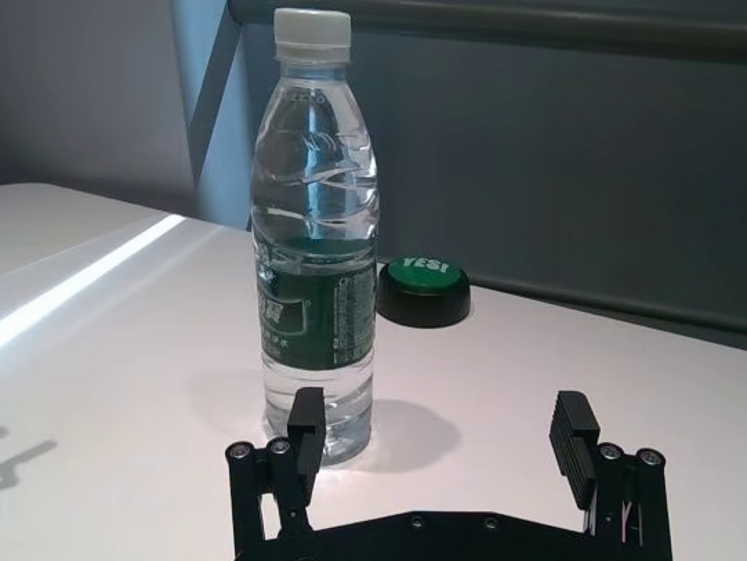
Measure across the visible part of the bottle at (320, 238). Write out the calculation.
Real size ≈ 5.7 cm
Opposite edges: (253, 238), (376, 238)
Size in pixels = 376 - 253 = 123 px
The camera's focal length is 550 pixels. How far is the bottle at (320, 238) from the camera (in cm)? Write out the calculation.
Depth = focal length * real size / size in pixels = 550 * 5.7 / 123 = 25.5 cm
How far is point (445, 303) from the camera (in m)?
0.453
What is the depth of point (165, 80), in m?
0.646
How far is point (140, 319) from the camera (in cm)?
44.5
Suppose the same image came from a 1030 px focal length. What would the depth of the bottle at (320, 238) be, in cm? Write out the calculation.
Depth = focal length * real size / size in pixels = 1030 * 5.7 / 123 = 47.7 cm
